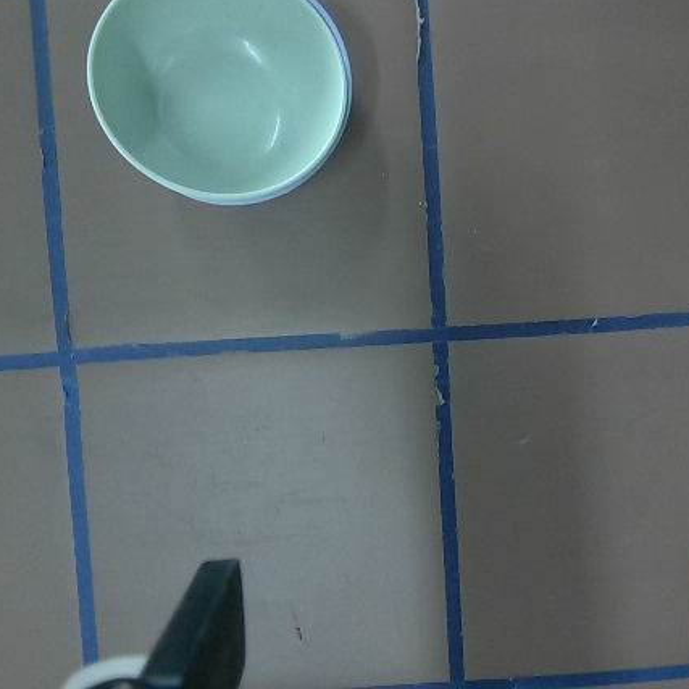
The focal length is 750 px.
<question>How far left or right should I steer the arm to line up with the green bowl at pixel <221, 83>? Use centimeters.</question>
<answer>Maybe 13.1 centimeters left.</answer>
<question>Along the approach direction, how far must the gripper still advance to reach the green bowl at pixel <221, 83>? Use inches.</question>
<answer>Roughly 12.9 inches ahead of the tips.</answer>
